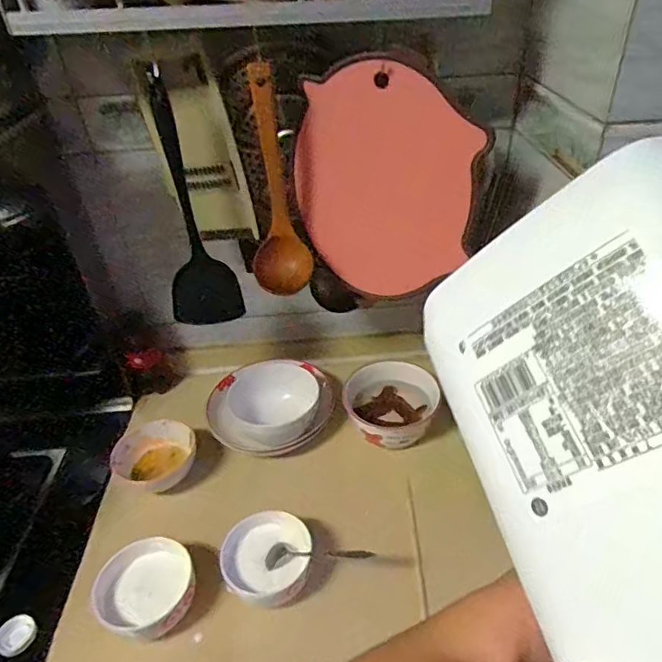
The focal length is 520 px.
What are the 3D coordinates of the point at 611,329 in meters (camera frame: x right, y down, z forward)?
(0.079, 0.000, 0.143)

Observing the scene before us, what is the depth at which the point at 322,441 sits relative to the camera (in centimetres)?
78.6

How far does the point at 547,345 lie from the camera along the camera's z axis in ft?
0.51

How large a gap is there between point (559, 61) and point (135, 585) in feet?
2.53

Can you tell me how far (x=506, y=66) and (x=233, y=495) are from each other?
716 millimetres

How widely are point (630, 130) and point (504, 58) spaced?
10.89 inches

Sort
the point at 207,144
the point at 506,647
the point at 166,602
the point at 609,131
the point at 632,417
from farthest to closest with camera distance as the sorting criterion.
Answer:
the point at 207,144 → the point at 166,602 → the point at 609,131 → the point at 506,647 → the point at 632,417

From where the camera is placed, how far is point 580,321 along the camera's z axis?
0.490 feet

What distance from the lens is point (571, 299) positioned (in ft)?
0.50

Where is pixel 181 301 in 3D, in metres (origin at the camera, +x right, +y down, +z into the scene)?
(-0.210, -0.042, 0.750)

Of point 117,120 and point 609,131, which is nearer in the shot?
point 609,131

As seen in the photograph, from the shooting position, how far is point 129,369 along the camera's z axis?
89.6 cm

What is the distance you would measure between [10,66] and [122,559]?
56.3 cm

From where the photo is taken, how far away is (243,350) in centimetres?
95.5

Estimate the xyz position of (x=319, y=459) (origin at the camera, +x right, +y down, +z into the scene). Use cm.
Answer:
(-1.6, 19.2, 78.2)

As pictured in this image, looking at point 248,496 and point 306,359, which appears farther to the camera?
point 306,359

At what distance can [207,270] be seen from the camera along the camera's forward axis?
29.05 inches

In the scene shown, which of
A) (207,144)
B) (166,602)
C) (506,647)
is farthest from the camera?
(207,144)

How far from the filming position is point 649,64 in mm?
475

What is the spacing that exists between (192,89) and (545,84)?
419 millimetres

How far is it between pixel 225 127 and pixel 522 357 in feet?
1.93

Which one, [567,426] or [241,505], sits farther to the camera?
[241,505]

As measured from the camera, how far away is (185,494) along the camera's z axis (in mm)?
744
